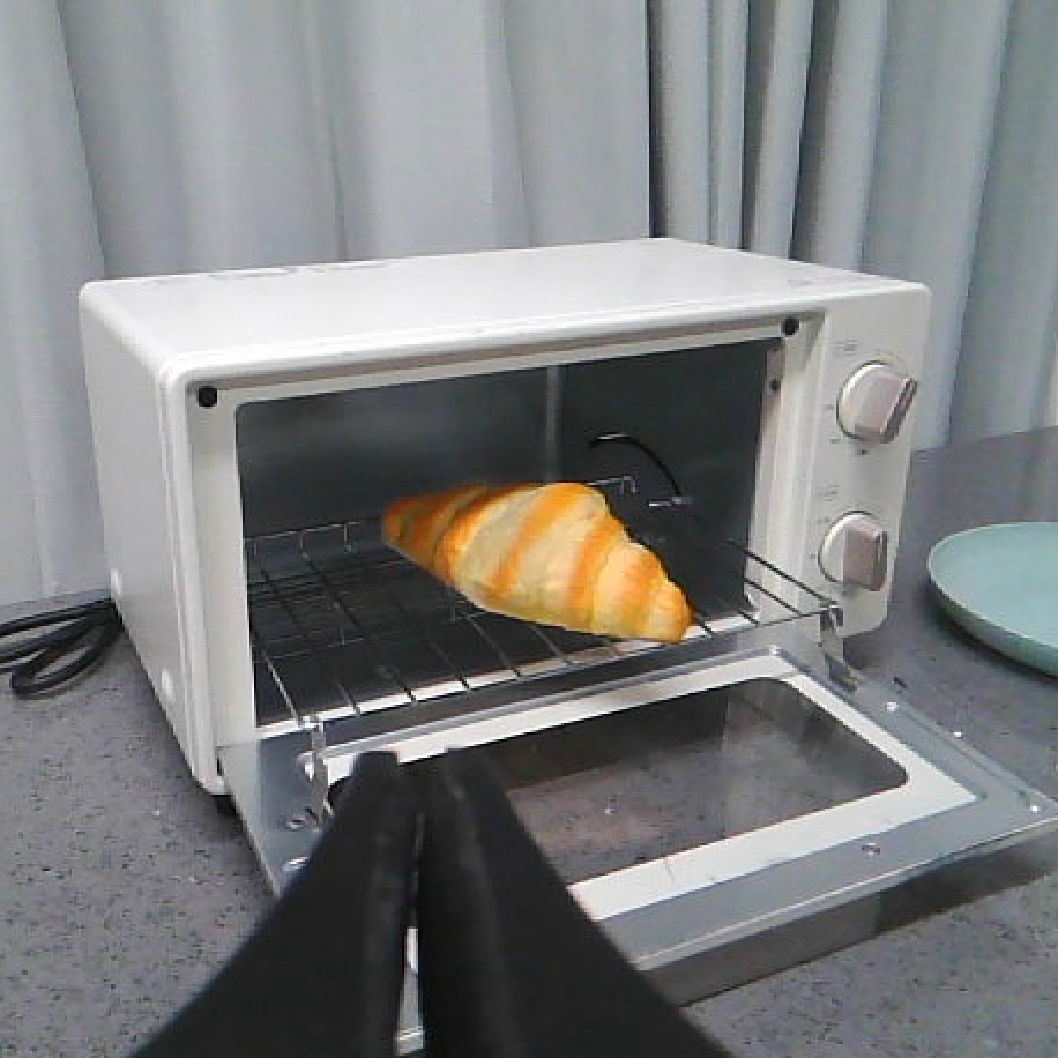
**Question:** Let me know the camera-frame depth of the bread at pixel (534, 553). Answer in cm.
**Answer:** 47.2 cm

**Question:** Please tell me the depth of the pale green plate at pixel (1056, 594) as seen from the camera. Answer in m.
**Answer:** 0.665 m

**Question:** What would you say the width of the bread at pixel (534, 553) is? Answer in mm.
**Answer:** 59 mm

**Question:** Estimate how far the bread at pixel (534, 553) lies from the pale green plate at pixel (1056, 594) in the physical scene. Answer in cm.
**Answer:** 37.6 cm

